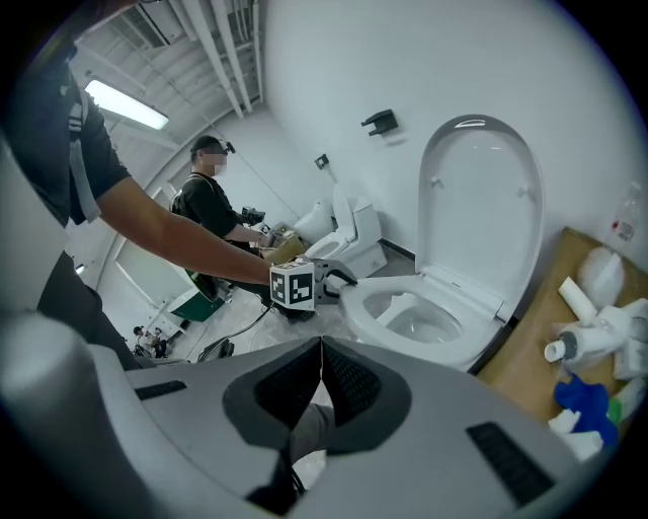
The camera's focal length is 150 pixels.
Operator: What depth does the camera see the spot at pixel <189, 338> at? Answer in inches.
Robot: Roughly 80.4in from the viewpoint.
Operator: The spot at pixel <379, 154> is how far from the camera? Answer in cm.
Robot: Roughly 82.2cm from the viewpoint.
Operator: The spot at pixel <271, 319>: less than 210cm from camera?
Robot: Yep.
